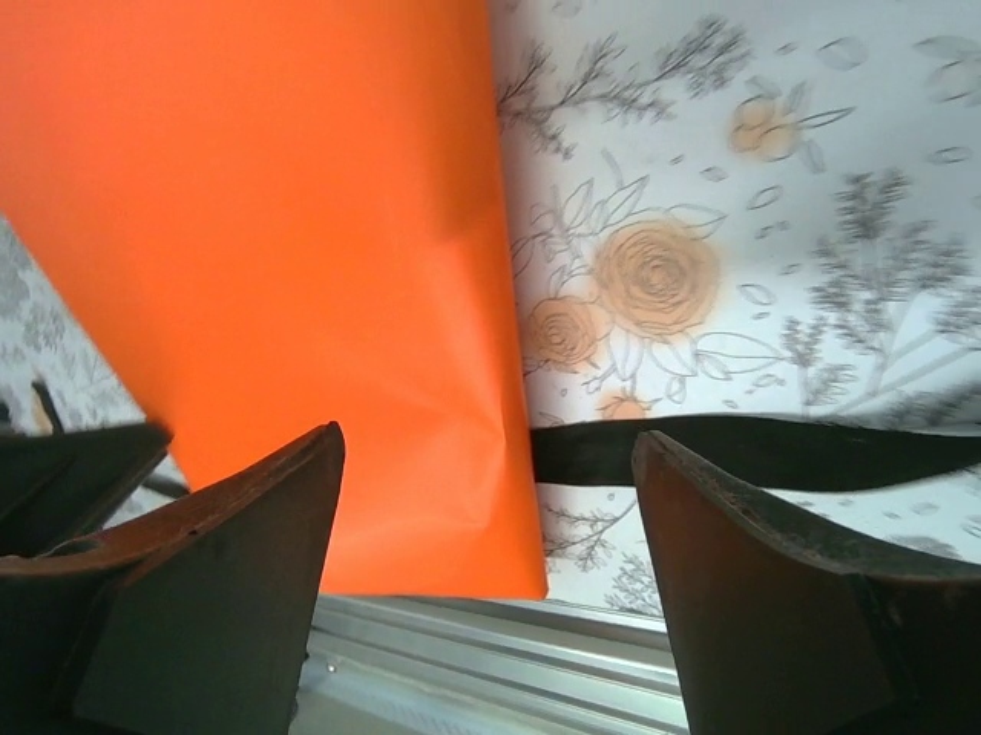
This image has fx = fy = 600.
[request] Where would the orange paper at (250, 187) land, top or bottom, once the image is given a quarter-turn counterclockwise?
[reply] bottom
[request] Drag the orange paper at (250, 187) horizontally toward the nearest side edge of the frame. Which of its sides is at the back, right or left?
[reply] right
